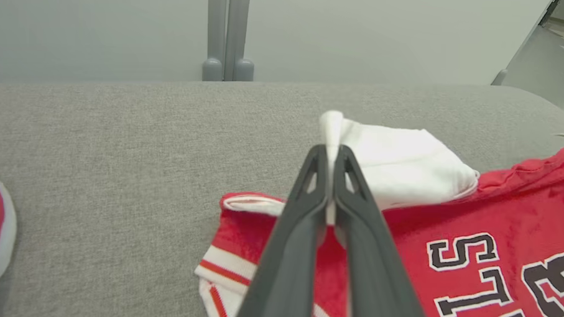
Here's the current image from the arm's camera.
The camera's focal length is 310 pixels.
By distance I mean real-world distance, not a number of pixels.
Question: How far is the spot at [104, 176] to the spot at [217, 64]?
Answer: roughly 0.474 m

Question: What distance is there between the spot at [287, 232] and the spot at [270, 15]?
Answer: Approximately 0.617 m.

Question: what is distance of the spot at [287, 232] to the camera
Answer: 0.071 m.

Question: nearer the camera? the spot at [123, 280] or the spot at [61, 144]
Answer: That's the spot at [123, 280].

Question: The spot at [104, 176] or the spot at [217, 64], which one's closer?
Answer: The spot at [104, 176] is closer to the camera.

Question: depth of the spot at [215, 283]
Answer: Maybe 0.172 m.

Question: Taking depth into account, what's the distance between the spot at [215, 283] and the spot at [123, 280]?
Answer: About 0.049 m apart.

Question: If I'm looking through this camera, how far away is the spot at [270, 15]?
Answer: Depth: 0.605 m.

